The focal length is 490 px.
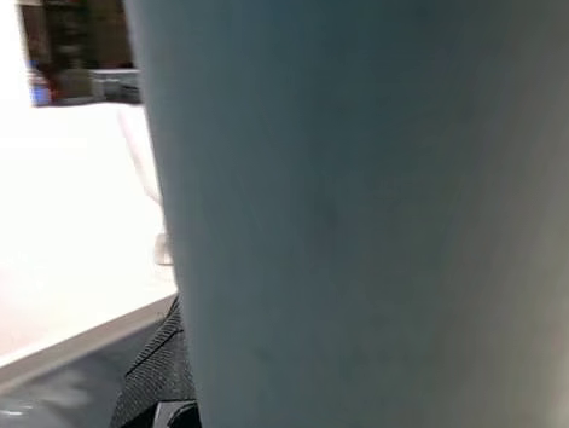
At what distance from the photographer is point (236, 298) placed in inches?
1.97

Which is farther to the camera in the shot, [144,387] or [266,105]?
[144,387]

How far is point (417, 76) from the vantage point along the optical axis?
0.037m

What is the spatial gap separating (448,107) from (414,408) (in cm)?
3.0

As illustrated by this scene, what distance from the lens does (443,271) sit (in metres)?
0.042

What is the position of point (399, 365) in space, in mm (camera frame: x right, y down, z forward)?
(11, 15, 47)

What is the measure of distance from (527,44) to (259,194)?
24 mm

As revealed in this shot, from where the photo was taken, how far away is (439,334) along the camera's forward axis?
0.147 feet

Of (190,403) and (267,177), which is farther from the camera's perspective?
(190,403)

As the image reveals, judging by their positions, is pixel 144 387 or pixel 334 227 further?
pixel 144 387

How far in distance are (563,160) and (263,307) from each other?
0.030 metres

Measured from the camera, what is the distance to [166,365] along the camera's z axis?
72mm

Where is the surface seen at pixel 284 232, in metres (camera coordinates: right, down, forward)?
(0.000, 0.002, 0.044)

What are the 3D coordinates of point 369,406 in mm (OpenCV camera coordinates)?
(9, 20, 49)

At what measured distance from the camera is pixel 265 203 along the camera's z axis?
44 millimetres

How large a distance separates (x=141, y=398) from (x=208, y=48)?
1.93 inches

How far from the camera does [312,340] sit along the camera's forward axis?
0.157ft

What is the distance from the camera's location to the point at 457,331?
0.147 ft

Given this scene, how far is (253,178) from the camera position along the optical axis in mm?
44
